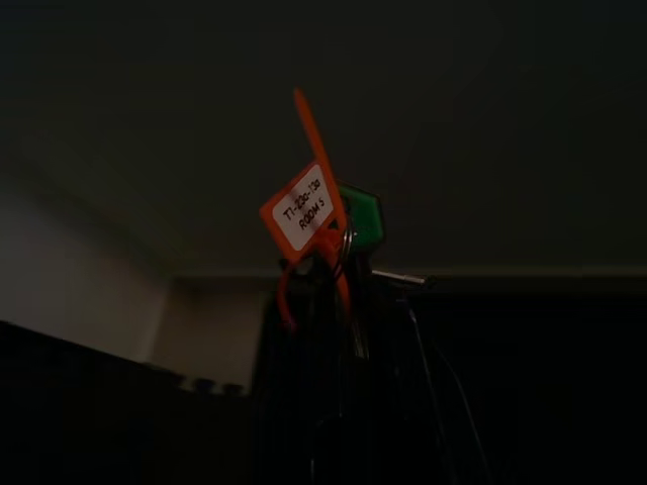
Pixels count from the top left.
Q: what depth is the orange tag at (303, 210) at
A: roughly 10.4 cm
Q: what's the real distance the orange tag at (303, 210) to the point at (328, 188)
A: roughly 1.1 cm
Q: Is the point at (328, 188) nearer than 6 cm to the camera or not?
A: no
Q: What's the camera's distance to the point at (370, 279)?
A: roughly 9.7 cm
Q: I'd like the distance from the camera to the point at (313, 200).
A: roughly 10.7 cm
Q: what depth is the point at (363, 287) at
A: roughly 9.5 cm
Q: What's the as-the-crow-flies distance from the point at (370, 279) to the point at (363, 287)?
A: roughly 0.3 cm
Q: What's the range from the camera to the point at (340, 197)?
A: roughly 11.2 cm
